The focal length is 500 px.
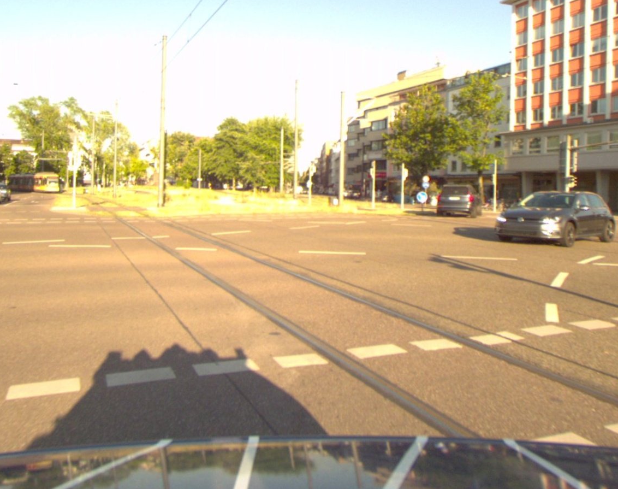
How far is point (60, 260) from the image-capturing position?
1017 centimetres

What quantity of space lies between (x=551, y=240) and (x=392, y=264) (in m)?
5.10

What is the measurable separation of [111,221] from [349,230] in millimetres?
10198

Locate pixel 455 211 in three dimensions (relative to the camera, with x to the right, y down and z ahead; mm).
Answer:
(7096, -1762, 25874)

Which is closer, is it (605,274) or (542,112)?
(605,274)

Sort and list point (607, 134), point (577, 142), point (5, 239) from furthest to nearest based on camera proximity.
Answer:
point (607, 134), point (577, 142), point (5, 239)

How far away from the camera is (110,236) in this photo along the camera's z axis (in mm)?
14707

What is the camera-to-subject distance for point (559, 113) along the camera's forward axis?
167ft

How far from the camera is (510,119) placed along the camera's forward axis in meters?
64.3

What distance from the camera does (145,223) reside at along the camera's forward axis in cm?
2021

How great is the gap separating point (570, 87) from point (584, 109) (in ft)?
17.3

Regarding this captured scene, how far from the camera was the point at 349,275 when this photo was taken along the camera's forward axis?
9.65 meters

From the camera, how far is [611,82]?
45.9m

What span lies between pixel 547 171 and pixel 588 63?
38.2 ft

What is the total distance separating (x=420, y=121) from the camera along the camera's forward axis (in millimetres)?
59385

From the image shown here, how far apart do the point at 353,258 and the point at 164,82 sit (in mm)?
23727

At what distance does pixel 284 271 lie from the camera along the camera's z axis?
33.1 feet

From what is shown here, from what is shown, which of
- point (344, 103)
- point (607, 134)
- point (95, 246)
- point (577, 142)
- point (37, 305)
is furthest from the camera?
point (607, 134)

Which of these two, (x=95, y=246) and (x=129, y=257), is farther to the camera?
(x=95, y=246)

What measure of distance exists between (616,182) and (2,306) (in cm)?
5829

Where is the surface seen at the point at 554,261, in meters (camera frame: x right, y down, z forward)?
(5.35, 0.32, 11.85)

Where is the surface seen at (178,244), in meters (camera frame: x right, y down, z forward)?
(-3.68, -0.01, 13.42)

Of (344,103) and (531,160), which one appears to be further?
(531,160)
